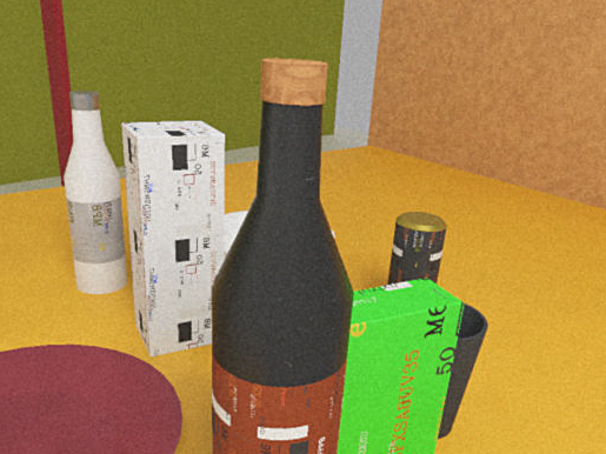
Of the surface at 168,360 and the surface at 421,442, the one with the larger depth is the surface at 168,360.
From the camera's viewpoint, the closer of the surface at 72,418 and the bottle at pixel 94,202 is the surface at 72,418.
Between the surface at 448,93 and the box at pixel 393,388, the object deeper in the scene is the surface at 448,93.
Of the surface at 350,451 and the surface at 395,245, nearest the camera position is the surface at 350,451.
